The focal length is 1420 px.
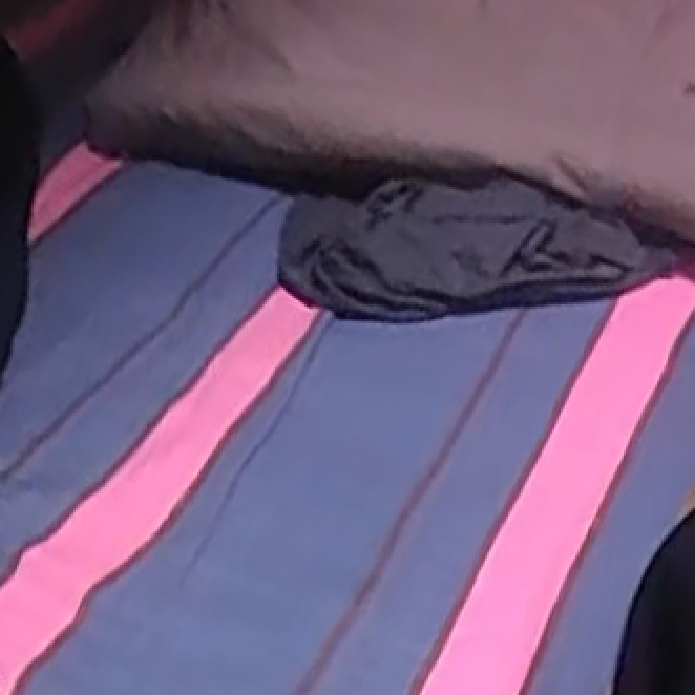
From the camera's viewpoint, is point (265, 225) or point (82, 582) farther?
point (265, 225)

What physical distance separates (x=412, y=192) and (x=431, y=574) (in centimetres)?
33.3

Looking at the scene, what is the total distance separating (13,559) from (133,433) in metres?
0.11

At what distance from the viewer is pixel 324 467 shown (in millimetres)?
829

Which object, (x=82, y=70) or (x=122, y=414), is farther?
(x=82, y=70)

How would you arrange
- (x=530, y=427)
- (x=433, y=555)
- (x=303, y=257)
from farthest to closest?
(x=303, y=257)
(x=530, y=427)
(x=433, y=555)

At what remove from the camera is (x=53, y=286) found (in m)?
1.02

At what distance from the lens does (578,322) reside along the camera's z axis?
3.082 ft

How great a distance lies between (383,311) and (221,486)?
7.12 inches

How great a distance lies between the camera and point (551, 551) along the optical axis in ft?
2.58

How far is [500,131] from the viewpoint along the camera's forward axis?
98.1cm

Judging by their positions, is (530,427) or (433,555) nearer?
(433,555)

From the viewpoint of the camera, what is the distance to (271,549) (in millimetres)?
773

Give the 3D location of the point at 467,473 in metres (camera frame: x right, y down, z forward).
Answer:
(0.067, 0.071, 0.800)

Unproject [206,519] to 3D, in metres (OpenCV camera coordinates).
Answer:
(-0.077, 0.095, 0.792)

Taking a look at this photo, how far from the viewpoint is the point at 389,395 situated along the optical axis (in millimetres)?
878

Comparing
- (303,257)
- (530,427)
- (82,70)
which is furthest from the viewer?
(82,70)

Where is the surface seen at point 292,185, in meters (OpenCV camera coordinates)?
(-0.038, -0.116, 1.061)

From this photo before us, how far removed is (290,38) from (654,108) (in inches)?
10.68

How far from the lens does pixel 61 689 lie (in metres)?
0.70

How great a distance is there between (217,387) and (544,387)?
0.20m

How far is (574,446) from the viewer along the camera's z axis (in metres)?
0.86

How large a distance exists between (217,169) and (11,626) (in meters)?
0.45
